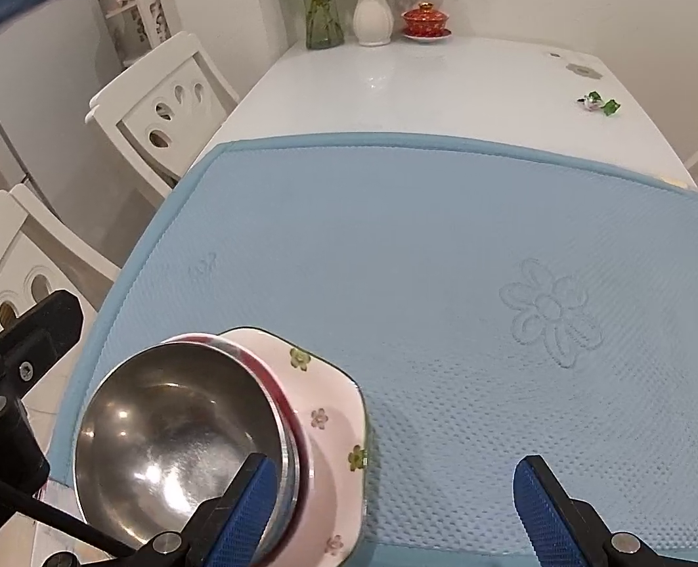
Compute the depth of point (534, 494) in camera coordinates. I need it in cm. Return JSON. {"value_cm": 8.9}
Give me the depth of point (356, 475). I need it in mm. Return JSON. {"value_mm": 222}
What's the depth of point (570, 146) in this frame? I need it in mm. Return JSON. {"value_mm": 510}
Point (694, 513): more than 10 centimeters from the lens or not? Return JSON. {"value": true}
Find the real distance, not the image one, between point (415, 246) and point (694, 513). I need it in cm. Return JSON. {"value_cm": 36.6}
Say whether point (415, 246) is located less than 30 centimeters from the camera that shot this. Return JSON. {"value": false}
